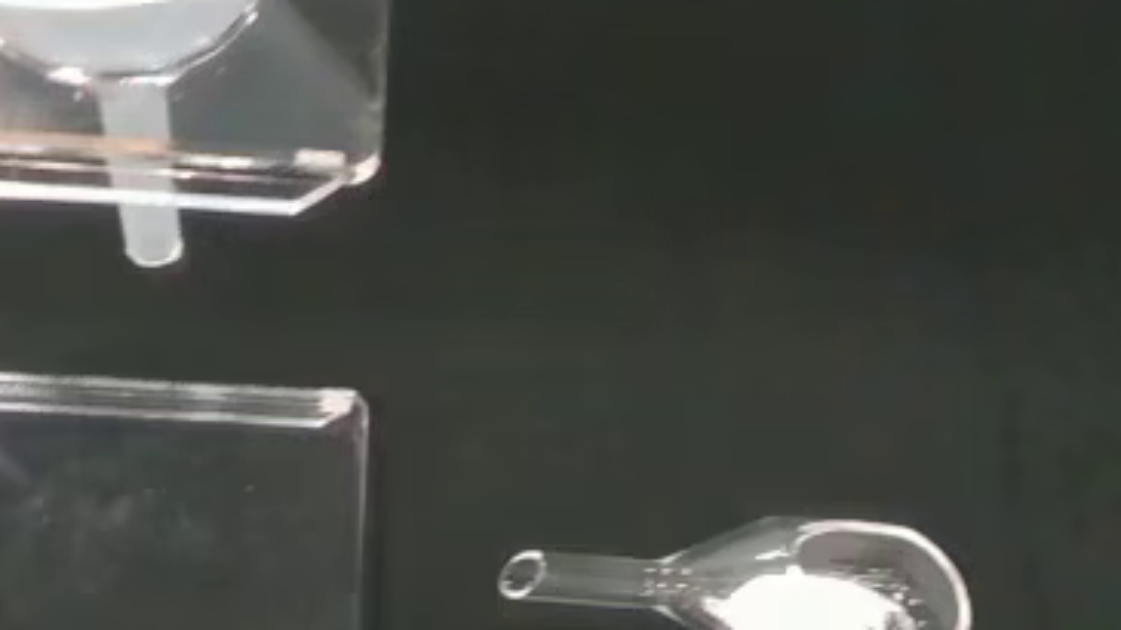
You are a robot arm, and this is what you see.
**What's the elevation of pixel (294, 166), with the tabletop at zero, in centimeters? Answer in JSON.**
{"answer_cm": 18.1}

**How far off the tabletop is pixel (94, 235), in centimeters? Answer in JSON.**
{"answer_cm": 0.0}

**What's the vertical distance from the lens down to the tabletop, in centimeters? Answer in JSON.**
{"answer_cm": 38.6}

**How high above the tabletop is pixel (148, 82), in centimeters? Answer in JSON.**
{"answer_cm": 18.3}

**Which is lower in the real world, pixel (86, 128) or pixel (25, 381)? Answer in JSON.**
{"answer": "pixel (25, 381)"}

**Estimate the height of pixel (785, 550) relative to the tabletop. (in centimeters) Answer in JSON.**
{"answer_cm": 1.9}

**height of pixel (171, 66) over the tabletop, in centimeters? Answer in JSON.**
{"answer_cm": 18.6}

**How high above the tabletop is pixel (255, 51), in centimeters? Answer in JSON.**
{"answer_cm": 18.4}

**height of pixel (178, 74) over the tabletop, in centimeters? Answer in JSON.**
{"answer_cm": 18.4}

